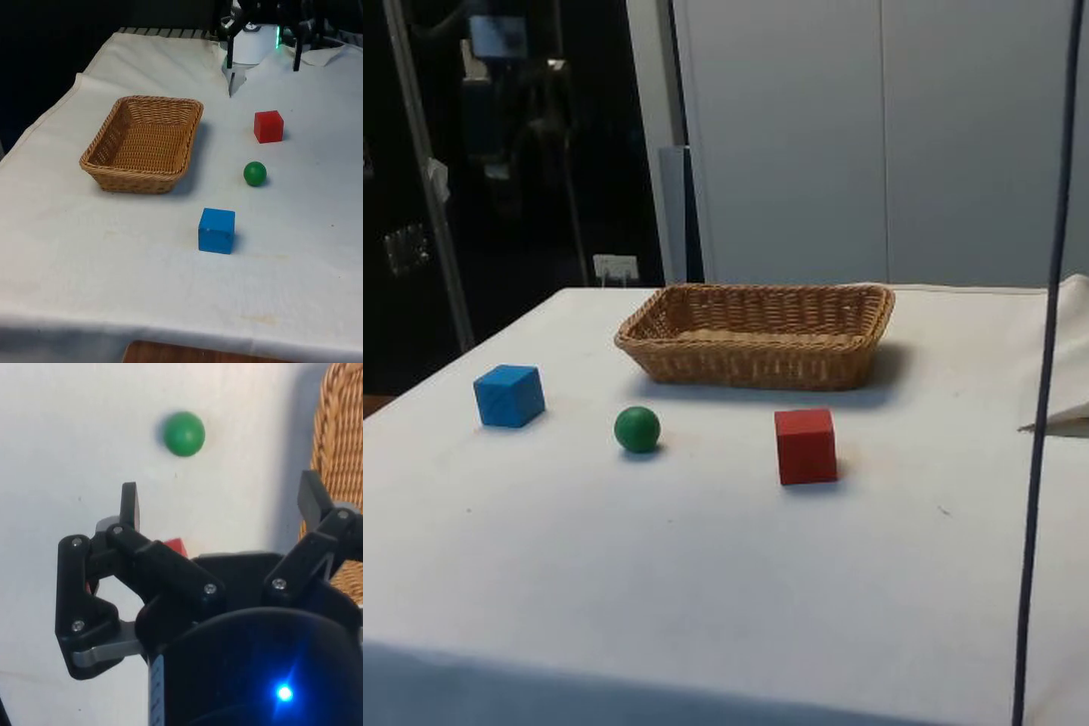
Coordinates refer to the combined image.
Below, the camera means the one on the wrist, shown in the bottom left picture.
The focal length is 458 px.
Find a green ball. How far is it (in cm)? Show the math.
Position in the image: (184, 432)
Edge pixels: (182, 411), (182, 457)
Size in pixels = 457 - 411 = 46 px
Physical size: about 4.3 cm
Distance = focal length * physical size / size in pixels = 458 * 4.3 / 46 = 42.8 cm
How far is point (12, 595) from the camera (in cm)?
61.7
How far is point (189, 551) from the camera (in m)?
0.582
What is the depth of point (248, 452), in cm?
50.5
